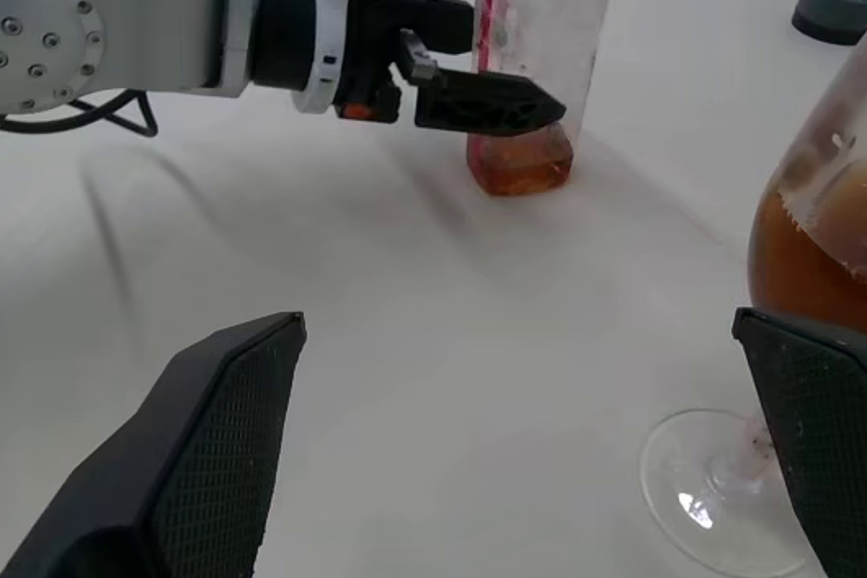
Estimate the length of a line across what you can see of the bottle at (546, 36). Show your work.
Real size ≈ 6.1 cm
Edge pixels: (475, 31), (599, 41)
Size in the image = sqrt((599 - 475)^2 + (41 - 31)^2) = 124 px
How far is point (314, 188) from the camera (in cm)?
34.6
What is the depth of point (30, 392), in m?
0.252
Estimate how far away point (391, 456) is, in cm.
23.6
